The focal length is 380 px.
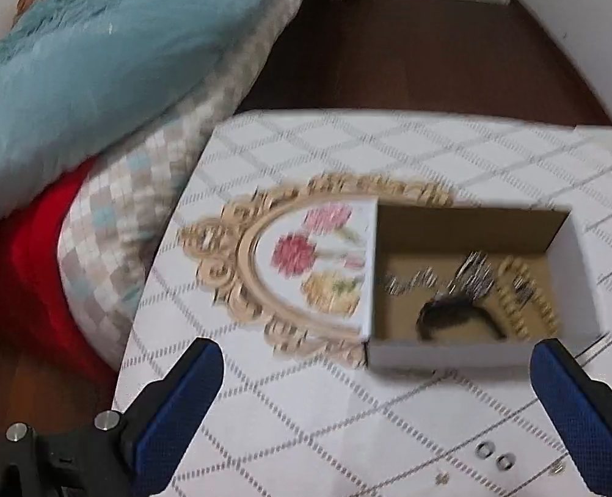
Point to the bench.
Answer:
(347, 477)

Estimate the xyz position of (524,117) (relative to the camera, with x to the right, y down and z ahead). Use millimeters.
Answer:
(762, -468, 1103)

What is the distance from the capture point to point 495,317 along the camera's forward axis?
0.931 feet

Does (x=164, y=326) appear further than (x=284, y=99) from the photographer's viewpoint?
No

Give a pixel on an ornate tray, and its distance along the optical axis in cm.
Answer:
(274, 269), 36.3 cm

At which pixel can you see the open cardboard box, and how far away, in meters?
(579, 293), 0.244 meters

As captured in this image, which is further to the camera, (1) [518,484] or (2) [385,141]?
(2) [385,141]

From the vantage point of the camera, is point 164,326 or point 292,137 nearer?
point 164,326

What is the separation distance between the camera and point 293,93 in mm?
1313

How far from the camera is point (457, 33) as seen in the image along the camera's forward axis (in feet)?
4.94

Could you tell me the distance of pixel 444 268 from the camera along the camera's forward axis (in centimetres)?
33.2

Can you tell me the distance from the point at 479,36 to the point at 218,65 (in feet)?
4.93

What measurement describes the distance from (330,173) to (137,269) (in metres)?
0.26

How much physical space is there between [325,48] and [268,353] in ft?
5.03

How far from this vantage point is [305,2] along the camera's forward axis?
1903mm

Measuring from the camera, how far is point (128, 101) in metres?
0.43

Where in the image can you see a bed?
(66, 61)

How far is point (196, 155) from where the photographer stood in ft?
1.70

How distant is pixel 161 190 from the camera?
468mm

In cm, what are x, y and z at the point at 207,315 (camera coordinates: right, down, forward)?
(-9.5, 6.4, 34.4)

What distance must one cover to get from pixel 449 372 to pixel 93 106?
1.607 feet
